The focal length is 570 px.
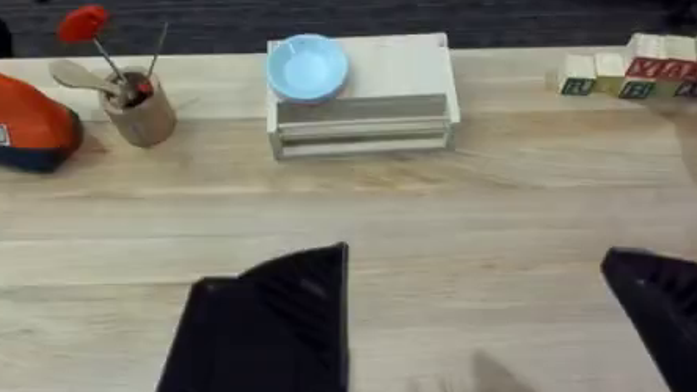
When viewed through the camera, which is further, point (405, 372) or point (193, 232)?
point (193, 232)

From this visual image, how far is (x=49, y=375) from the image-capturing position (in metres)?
0.50

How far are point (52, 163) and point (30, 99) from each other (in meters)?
0.07

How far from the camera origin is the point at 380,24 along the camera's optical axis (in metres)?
1.84

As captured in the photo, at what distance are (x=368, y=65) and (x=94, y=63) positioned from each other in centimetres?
32.8

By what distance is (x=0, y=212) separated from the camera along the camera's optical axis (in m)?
0.57

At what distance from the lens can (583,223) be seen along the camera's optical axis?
0.56 meters

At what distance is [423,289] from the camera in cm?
52.6

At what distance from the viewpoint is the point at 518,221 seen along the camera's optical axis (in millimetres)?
557

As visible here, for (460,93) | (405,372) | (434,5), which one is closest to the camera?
(405,372)

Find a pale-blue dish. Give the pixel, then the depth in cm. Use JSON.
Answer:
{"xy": [310, 66], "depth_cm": 56.3}

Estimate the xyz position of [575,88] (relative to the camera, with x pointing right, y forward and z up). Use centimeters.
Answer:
(24.4, 61.7, 11.5)

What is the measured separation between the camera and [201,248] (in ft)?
1.80

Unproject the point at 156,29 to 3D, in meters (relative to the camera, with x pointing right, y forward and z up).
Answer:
(-0.618, 1.852, 0.536)

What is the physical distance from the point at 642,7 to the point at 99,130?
1818mm

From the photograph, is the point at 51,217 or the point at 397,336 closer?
the point at 397,336

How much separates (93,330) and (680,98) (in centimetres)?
64.1

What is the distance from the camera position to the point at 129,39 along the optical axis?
1.83 meters
